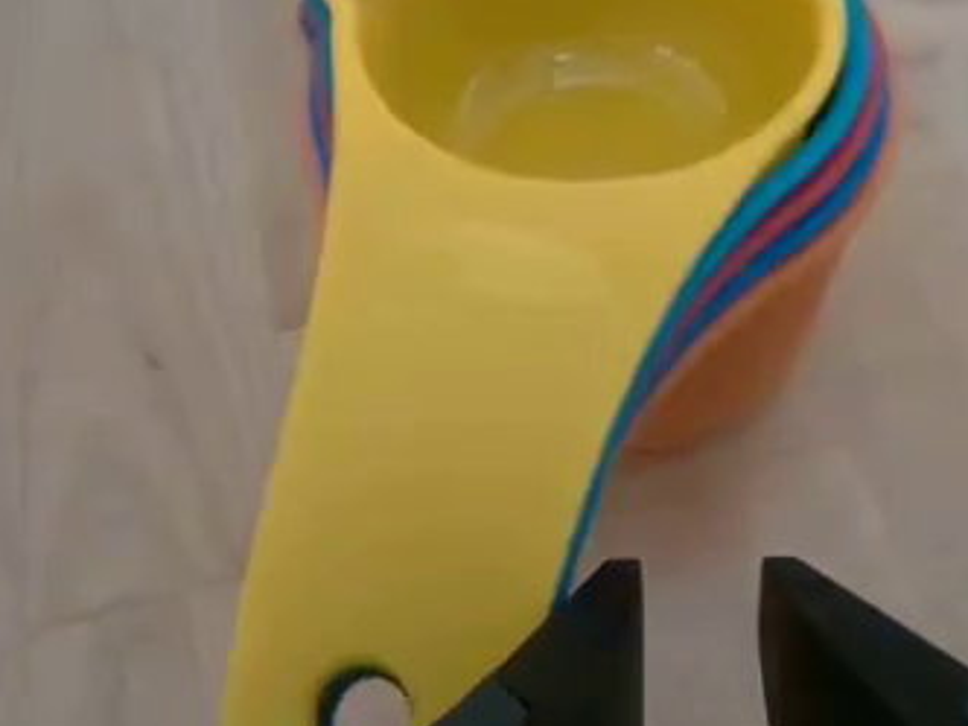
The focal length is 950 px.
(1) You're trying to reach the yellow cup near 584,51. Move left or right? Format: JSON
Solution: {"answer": "left"}
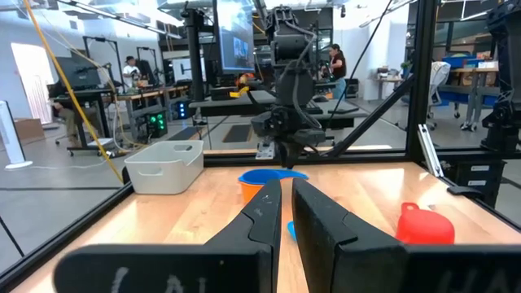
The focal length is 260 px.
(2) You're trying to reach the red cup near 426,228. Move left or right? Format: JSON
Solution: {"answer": "right"}
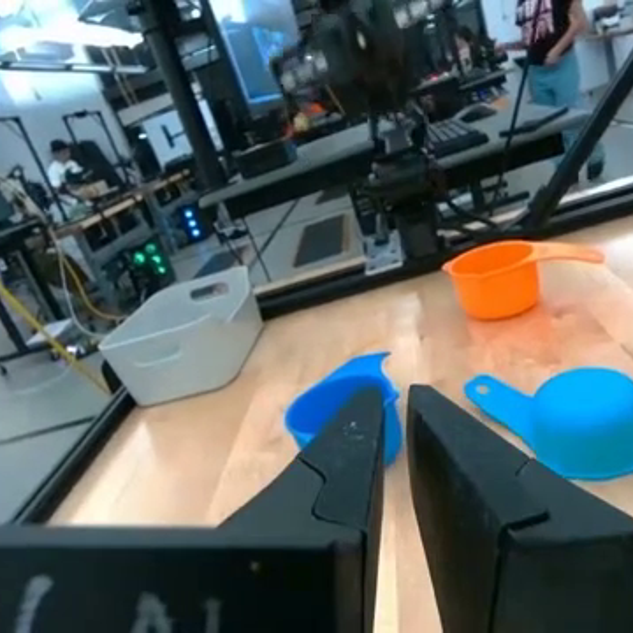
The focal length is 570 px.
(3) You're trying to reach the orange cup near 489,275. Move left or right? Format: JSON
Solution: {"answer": "right"}
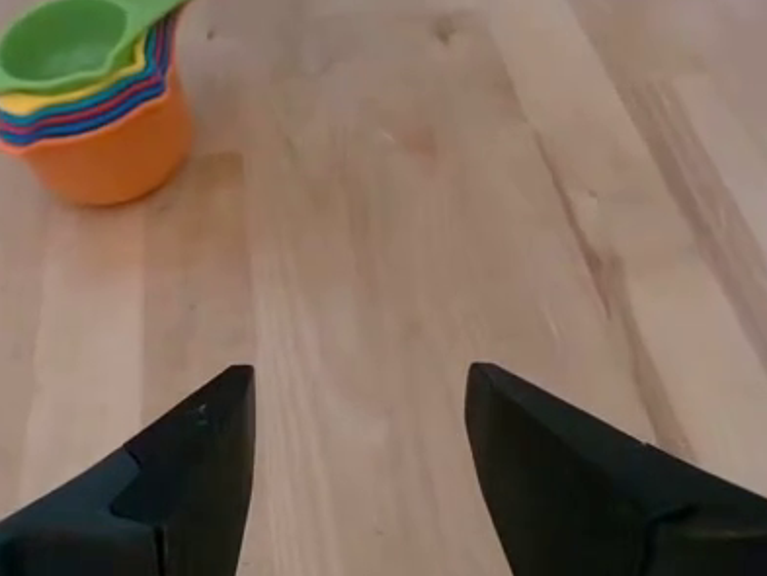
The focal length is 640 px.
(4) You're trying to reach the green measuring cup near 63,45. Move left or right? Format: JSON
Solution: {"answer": "left"}
